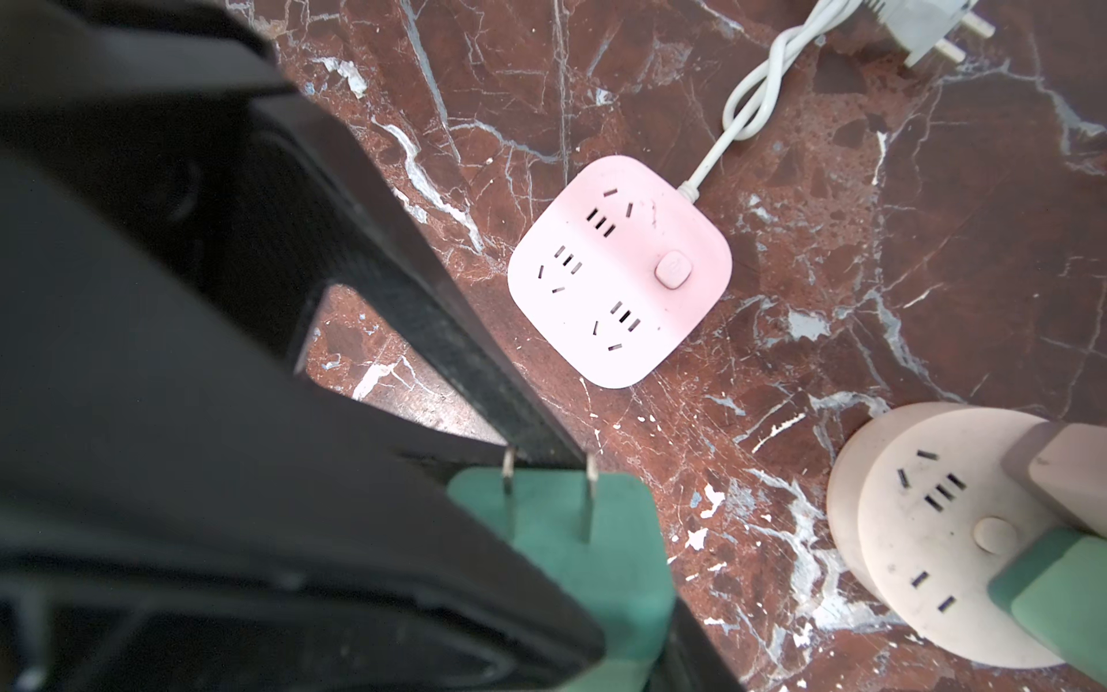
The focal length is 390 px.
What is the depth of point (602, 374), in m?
0.204
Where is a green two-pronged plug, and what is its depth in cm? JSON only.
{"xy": [578, 520], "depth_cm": 6.9}
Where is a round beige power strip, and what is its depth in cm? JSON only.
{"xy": [932, 517], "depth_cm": 17.0}
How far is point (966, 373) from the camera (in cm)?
19.4
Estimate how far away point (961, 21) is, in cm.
18.2
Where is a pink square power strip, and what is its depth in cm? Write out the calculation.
Pixel: (620, 260)
Opposite edges: (550, 344), (684, 198)
Apparent span = √((684 - 550)² + (344 - 198)²) = 198 px
Actual span ≈ 9.9 cm
Depth = focal length × actual span / apparent span = 390 × 9.9 / 198 = 19.5 cm
